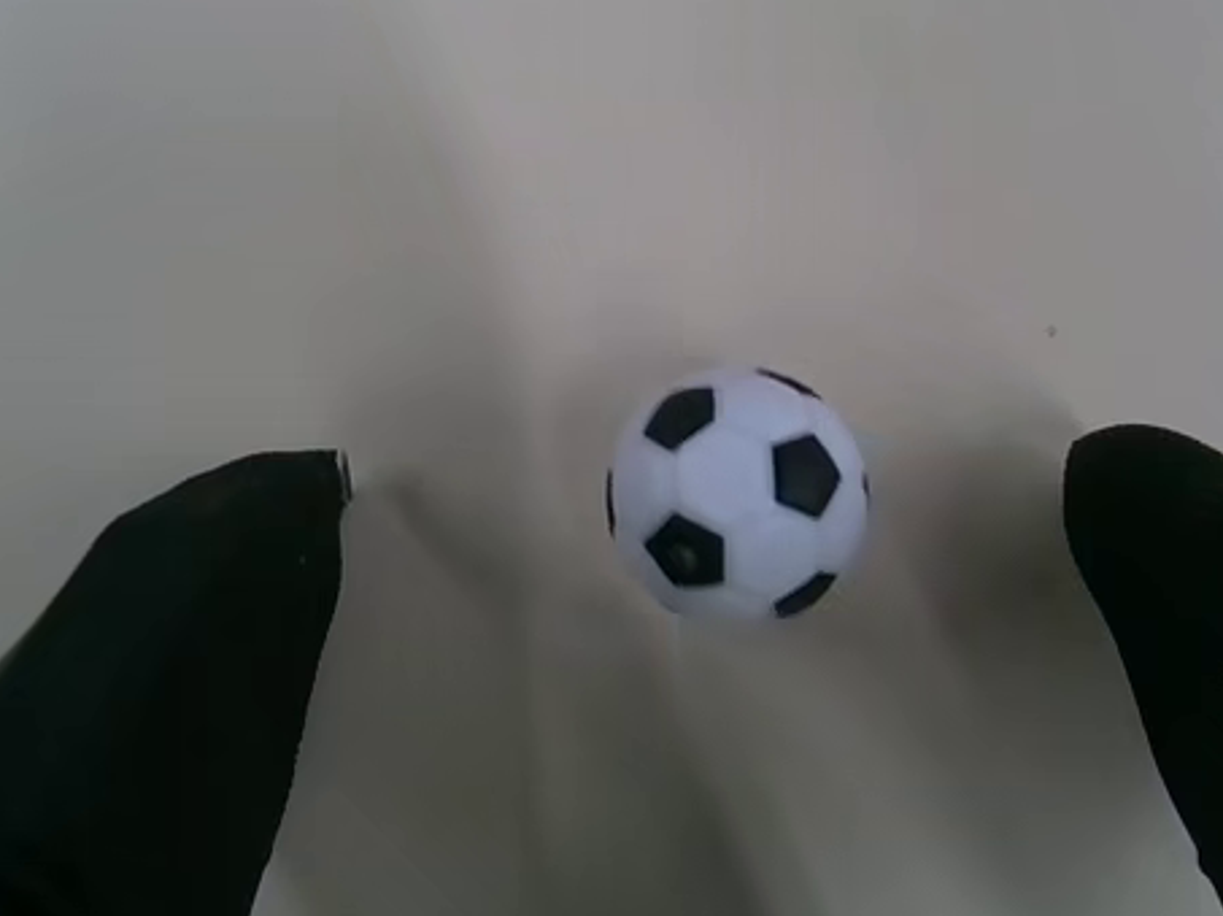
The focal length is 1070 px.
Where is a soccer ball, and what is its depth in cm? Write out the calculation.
Position in the image: (741, 485)
Edge pixels: (608, 494), (867, 494)
Apparent size = 867 - 608 = 259 px
Physical size ≈ 2.0 cm
Distance from the camera = focal length * physical size / apparent size = 1070 * 2.0 / 259 = 8.3 cm
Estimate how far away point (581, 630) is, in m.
0.098
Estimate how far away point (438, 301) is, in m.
0.111
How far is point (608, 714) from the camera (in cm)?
9.5
